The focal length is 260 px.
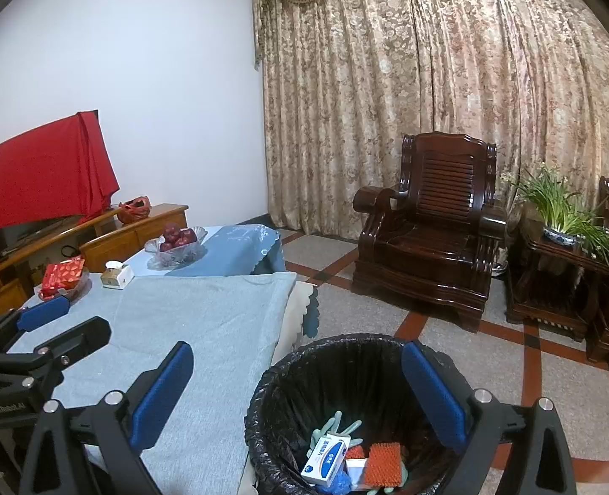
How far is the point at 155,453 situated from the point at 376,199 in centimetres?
136.4

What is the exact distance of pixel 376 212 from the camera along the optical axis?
1416 mm

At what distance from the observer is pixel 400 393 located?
16.11 inches

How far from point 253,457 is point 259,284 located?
1.564 ft

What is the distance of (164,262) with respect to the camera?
0.888m

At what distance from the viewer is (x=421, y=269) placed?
1.246m

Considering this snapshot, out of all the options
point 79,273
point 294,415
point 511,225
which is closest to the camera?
point 294,415

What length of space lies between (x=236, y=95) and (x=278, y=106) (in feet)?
1.507

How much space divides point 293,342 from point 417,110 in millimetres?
1897

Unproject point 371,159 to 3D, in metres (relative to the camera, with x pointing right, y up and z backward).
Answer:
(0.582, 0.767, -2.108)

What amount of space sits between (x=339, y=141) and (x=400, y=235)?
3.933 ft

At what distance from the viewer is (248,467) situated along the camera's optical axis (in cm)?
25.3

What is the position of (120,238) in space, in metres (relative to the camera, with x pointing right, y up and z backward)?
(-1.141, 0.080, -1.327)

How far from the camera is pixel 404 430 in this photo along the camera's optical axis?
39.2 centimetres

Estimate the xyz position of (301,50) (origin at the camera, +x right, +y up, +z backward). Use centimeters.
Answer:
(-1.0, 198.5, -205.1)

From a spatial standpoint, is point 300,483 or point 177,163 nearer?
point 300,483

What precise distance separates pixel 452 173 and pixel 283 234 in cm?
176.9

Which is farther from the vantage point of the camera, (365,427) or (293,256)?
(293,256)

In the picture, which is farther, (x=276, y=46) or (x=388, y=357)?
(x=276, y=46)

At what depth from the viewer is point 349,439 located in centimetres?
42.3

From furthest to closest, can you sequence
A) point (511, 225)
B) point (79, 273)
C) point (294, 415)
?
point (511, 225)
point (79, 273)
point (294, 415)

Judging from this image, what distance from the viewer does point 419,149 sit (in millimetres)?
1656

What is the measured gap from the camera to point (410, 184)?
1.715 meters
